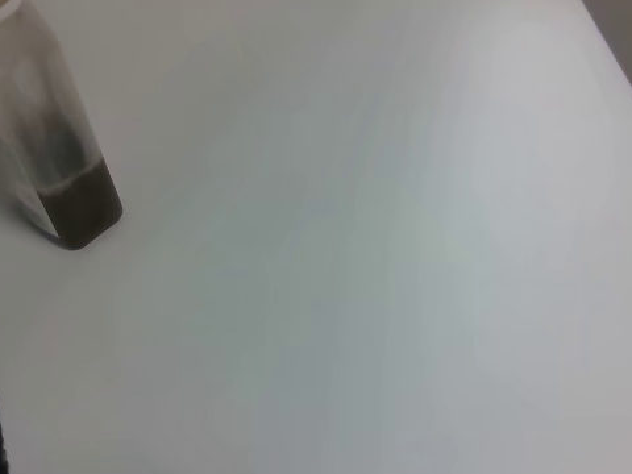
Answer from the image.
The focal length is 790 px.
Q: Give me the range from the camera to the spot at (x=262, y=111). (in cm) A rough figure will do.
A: ~49 cm
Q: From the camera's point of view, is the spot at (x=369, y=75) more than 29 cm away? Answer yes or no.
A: Yes
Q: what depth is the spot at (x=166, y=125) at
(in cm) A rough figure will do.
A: ~48 cm
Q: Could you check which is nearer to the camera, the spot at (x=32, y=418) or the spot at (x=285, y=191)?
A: The spot at (x=32, y=418)
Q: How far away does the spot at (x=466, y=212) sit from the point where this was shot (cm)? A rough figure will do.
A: ~43 cm
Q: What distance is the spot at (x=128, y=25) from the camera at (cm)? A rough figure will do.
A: ~54 cm
